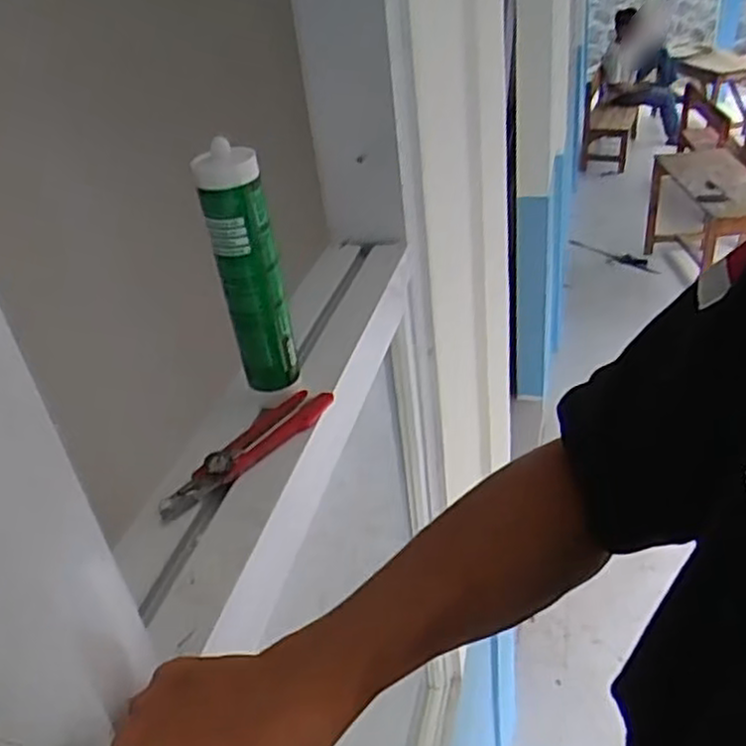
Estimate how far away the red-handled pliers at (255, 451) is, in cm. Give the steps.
Opposite edges: (159, 512), (331, 392)
Real size parallel to the image plane ≈ 17.2 cm
Size in pixels = √((331 - 159)² + (512 - 392)²) = 210 px
Focal length ≈ 750 px
Distance from the camera = focal length × real size / size in pixels = 750 × 17.2 / 210 = 61.4 cm
